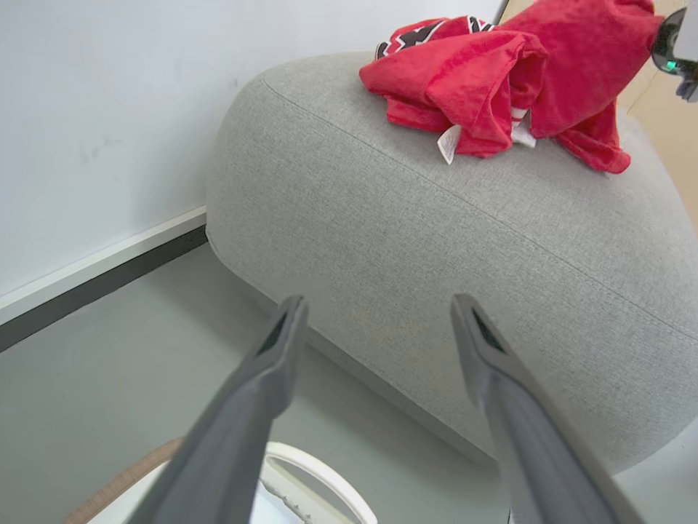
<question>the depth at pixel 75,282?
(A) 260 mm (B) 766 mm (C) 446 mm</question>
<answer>C</answer>
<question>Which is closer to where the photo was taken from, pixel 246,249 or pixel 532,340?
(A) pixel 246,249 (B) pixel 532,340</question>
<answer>B</answer>
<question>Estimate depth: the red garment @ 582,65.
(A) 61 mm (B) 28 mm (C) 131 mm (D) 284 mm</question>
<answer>D</answer>
